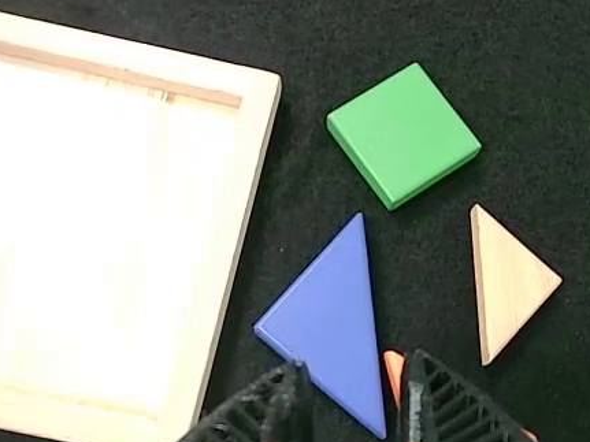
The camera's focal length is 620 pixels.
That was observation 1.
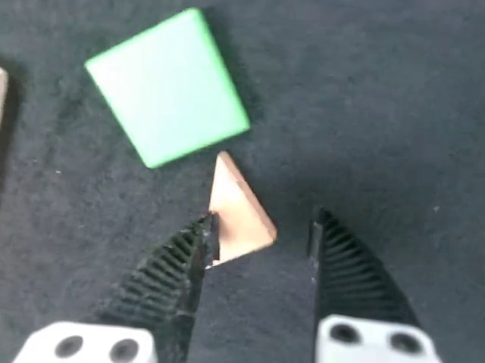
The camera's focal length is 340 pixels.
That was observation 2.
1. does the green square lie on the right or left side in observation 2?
left
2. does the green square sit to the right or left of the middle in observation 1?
right
